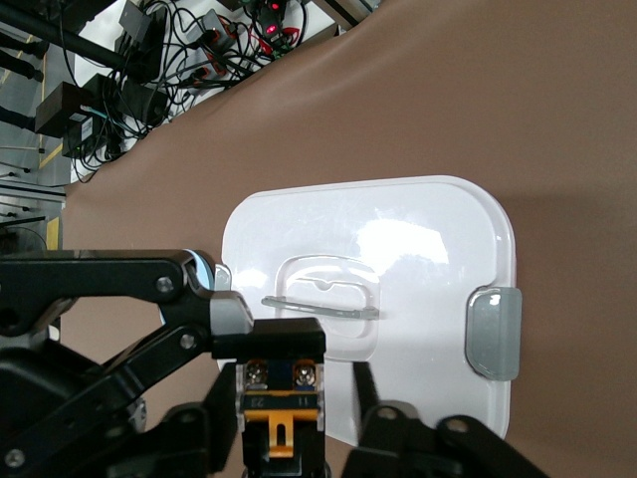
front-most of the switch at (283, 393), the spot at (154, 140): switch at (283, 393)
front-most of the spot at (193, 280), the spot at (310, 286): spot at (193, 280)
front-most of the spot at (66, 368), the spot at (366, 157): spot at (66, 368)
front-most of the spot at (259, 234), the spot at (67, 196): spot at (259, 234)
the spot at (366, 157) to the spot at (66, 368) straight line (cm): 46.1
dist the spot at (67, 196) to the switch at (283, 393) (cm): 140.2
